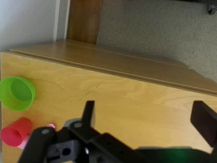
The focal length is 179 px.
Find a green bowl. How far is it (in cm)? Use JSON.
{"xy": [16, 93], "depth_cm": 63.9}
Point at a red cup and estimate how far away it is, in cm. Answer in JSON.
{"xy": [16, 131], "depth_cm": 63.3}
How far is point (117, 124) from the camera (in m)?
0.632
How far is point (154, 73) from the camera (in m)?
0.689
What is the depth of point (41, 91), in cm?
62.8
